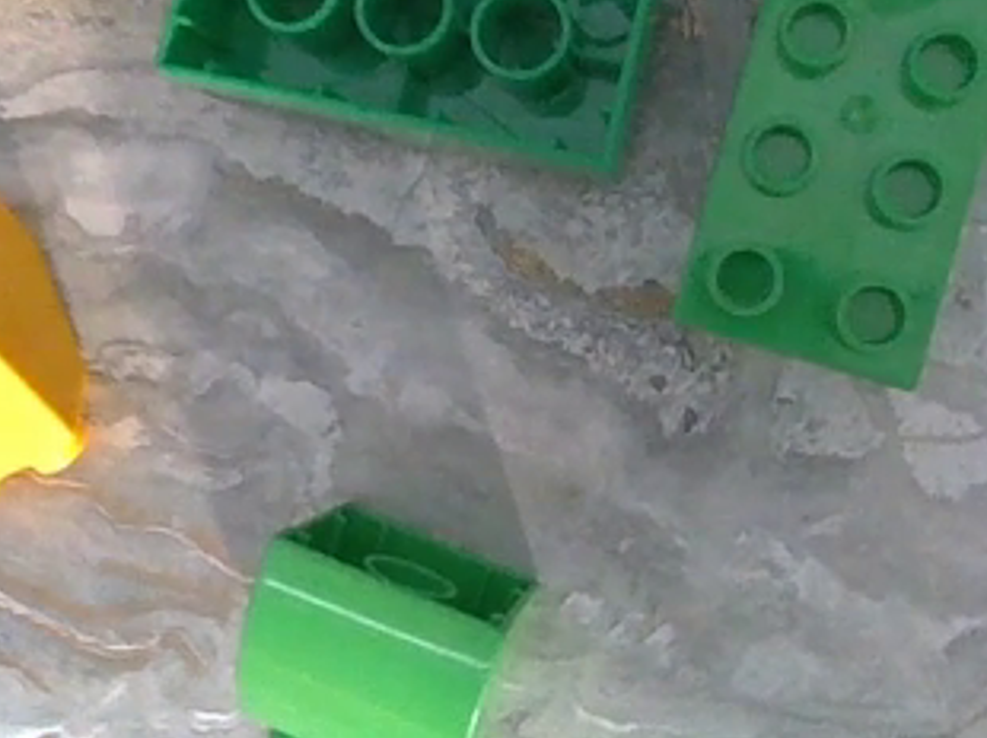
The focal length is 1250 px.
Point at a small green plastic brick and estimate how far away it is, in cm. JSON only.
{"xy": [383, 653], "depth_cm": 15.0}
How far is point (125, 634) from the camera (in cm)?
18.8
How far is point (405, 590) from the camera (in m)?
0.15
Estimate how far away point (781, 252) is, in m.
0.16
